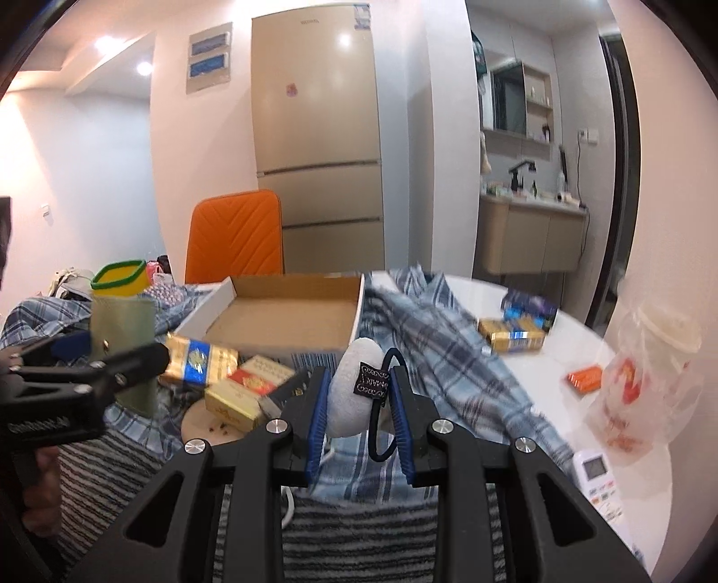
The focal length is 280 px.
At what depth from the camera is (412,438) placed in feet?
0.226

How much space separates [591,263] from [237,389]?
2.031m

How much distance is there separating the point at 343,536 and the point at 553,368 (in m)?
0.303

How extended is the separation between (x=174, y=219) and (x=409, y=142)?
1.573 meters

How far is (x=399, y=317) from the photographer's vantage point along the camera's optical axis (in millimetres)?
345

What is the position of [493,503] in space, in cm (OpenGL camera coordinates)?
(8.7, -13.0, -12.7)

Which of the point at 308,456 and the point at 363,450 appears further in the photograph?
the point at 363,450

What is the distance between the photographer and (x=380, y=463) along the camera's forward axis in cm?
19.0

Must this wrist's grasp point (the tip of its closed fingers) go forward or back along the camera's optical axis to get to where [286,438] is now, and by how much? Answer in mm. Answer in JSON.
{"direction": "back", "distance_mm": 60}

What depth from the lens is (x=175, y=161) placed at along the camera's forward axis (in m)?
1.301

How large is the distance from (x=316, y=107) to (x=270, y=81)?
23.8cm

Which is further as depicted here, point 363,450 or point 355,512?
point 363,450

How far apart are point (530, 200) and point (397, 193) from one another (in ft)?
2.590

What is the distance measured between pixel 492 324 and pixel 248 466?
13.42 inches

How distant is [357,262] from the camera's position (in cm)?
120.1

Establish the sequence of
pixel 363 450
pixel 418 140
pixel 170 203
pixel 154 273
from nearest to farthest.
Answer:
pixel 363 450, pixel 418 140, pixel 170 203, pixel 154 273

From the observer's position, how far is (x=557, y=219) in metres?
1.197

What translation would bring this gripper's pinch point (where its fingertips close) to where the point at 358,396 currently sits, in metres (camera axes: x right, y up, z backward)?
(-0.001, -0.002, 0.019)

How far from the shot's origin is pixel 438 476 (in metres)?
0.060

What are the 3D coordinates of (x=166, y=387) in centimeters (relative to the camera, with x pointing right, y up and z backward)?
(-23.2, -10.3, -26.1)

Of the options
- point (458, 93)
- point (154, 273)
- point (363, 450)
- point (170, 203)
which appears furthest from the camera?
point (154, 273)

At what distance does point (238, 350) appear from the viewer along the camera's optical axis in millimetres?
285

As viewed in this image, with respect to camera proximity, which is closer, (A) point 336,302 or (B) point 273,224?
(A) point 336,302

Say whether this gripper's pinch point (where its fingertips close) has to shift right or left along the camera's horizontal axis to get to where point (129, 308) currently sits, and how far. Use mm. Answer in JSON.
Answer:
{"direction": "left", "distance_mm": 128}

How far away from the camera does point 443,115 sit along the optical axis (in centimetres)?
97.8

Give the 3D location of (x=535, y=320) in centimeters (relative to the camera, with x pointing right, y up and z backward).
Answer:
(26.4, -2.8, -35.2)

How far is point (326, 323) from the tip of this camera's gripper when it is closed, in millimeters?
259
